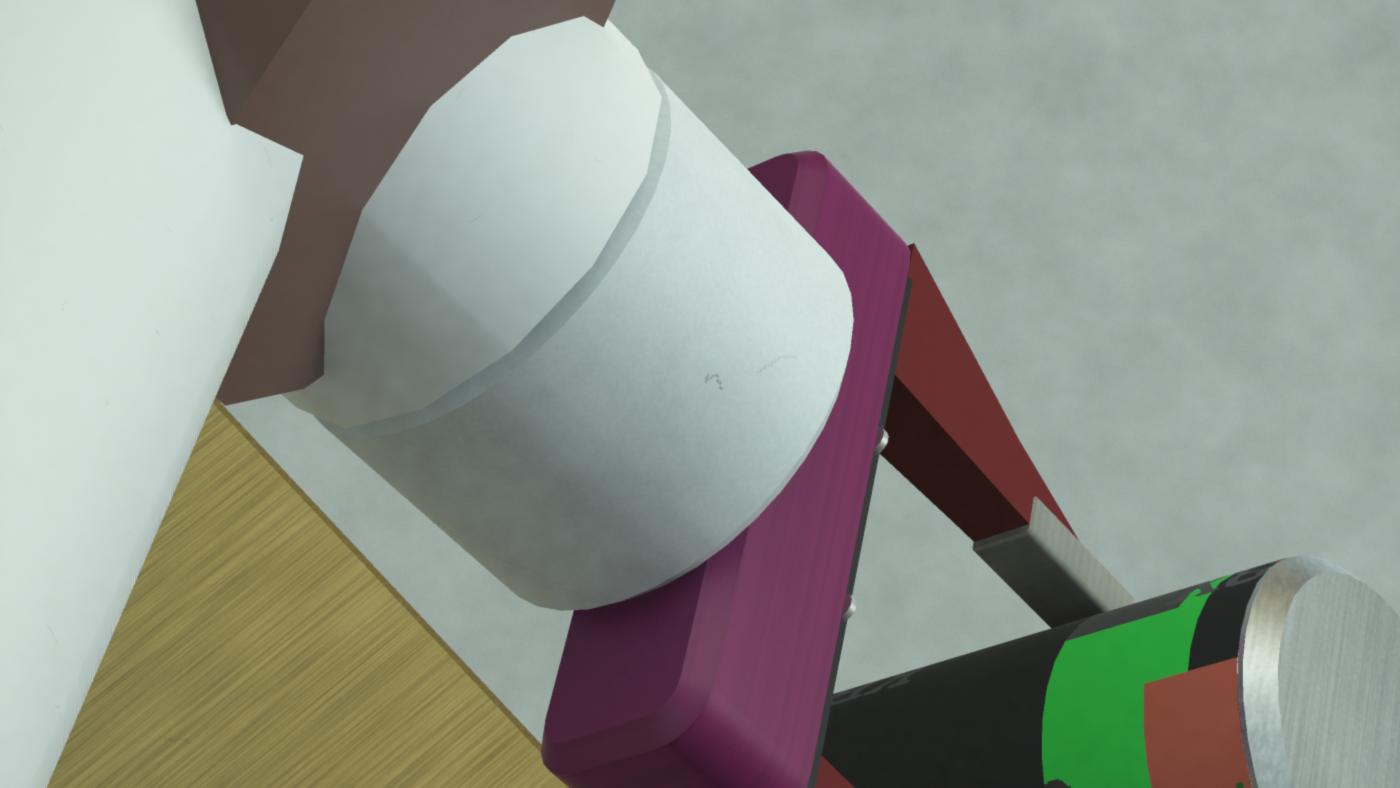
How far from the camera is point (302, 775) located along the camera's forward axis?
788 millimetres

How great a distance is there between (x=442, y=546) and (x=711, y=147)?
117.7 cm

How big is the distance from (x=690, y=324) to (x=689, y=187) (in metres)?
0.020

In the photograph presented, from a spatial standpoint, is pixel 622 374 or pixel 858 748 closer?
pixel 622 374

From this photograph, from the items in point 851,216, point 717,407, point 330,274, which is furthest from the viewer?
point 851,216

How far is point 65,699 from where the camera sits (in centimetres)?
34.2

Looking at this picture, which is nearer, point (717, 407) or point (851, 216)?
point (717, 407)

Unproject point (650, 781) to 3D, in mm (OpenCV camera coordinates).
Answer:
(-7, 56, 470)

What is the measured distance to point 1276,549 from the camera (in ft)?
5.375

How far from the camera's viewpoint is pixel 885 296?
1.748 ft

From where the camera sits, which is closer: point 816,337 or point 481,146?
point 481,146

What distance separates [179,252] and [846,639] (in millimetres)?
1261

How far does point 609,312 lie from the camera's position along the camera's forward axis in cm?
45.2

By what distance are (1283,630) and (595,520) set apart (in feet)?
0.406

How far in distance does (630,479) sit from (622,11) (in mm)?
1332

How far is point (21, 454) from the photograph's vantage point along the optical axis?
338 millimetres

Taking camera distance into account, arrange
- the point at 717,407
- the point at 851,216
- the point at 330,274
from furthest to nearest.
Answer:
the point at 851,216
the point at 717,407
the point at 330,274

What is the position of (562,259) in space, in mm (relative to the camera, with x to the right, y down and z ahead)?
(-19, -18, 446)

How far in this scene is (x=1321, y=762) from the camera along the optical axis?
52.0cm

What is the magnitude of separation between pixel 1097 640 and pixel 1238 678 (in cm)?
3.5

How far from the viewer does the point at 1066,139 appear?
5.715 ft

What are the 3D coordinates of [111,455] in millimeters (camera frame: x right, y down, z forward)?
(-64, 7, 353)

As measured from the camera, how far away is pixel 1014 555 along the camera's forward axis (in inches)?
22.55
